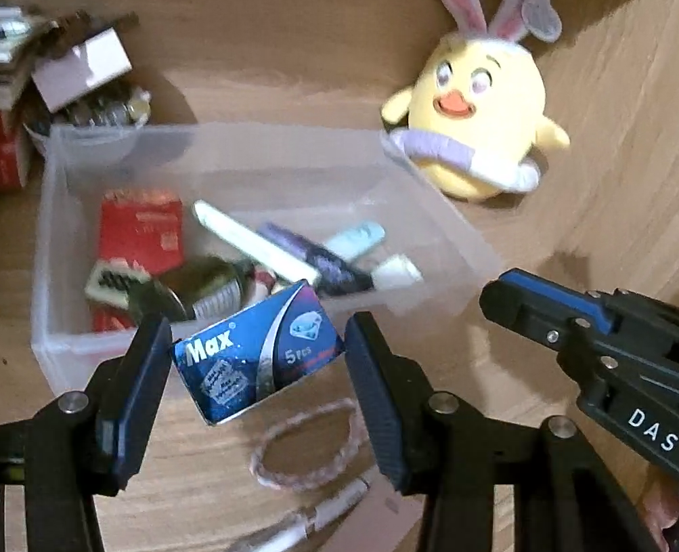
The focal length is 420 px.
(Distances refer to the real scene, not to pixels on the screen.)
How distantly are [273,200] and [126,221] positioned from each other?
0.428 ft

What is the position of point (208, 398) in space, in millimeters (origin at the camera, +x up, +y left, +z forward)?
(-35, 35, 109)

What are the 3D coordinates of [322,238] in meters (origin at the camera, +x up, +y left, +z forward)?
(0.030, 0.014, 0.334)

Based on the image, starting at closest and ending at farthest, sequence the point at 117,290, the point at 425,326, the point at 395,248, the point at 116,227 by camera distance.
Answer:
the point at 117,290
the point at 116,227
the point at 425,326
the point at 395,248

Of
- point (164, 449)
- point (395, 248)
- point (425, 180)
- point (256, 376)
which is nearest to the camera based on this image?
point (256, 376)

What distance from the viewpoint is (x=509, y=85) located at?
35.2cm

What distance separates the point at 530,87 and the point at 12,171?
0.467 m

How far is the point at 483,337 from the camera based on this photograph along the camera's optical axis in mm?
317

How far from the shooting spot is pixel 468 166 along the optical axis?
1.196ft

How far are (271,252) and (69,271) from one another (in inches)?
5.14

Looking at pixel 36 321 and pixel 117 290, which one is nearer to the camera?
pixel 36 321

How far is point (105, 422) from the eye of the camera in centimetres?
6.6

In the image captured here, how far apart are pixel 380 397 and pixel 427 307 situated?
164mm

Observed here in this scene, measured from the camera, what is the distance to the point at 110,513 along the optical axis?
0.498ft

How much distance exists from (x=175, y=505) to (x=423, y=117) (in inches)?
15.79

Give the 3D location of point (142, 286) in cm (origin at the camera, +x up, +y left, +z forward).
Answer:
(-0.7, 9.2, 18.1)

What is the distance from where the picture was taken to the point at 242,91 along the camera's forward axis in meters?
0.380

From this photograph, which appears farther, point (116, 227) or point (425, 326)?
point (425, 326)

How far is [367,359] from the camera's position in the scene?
98 millimetres

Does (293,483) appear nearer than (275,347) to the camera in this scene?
No

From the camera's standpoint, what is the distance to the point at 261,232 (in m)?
0.287

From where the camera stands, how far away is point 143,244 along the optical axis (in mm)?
235
